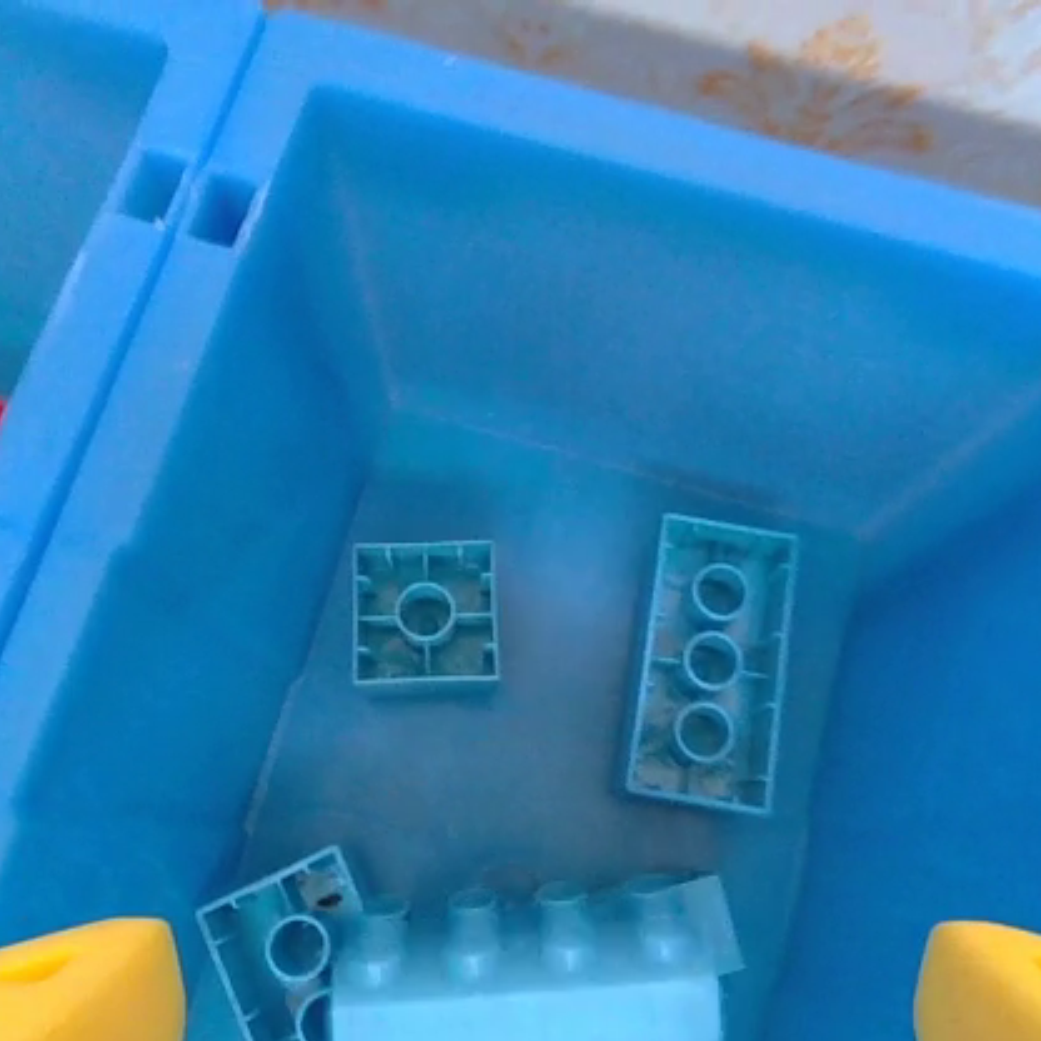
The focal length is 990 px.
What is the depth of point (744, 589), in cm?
22.3
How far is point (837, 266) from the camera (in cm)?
15.4
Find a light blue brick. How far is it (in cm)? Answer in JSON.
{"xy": [566, 989], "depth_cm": 16.8}
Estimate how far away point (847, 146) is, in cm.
24.6
